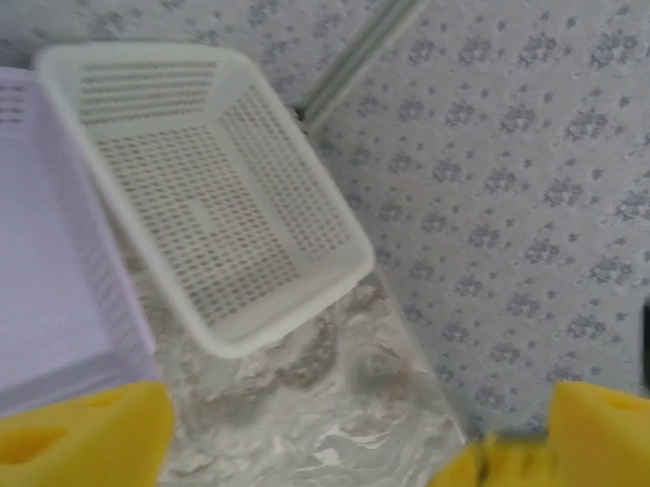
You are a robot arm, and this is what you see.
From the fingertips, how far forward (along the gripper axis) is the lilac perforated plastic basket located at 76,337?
Approx. 25.0 centimeters.

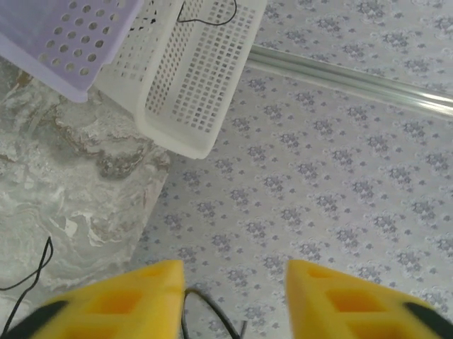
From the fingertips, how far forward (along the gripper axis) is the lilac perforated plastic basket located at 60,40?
Approx. 20.6 centimeters.

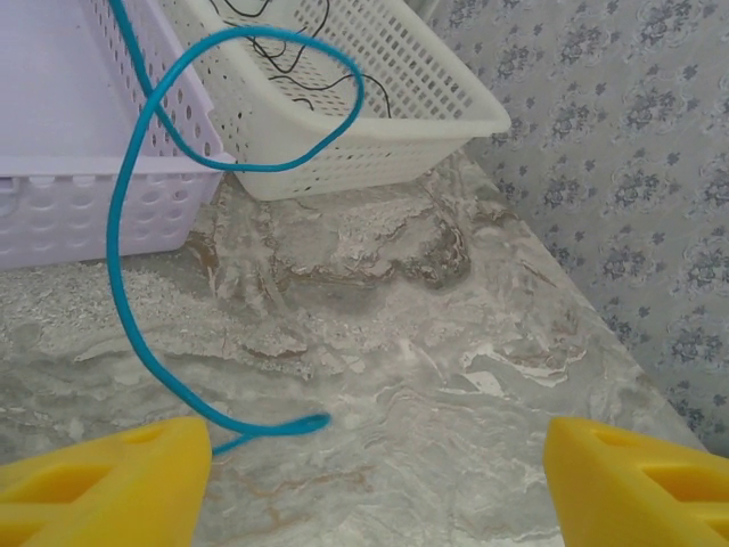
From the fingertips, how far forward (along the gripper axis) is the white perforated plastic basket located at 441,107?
Approx. 39.5 centimeters.

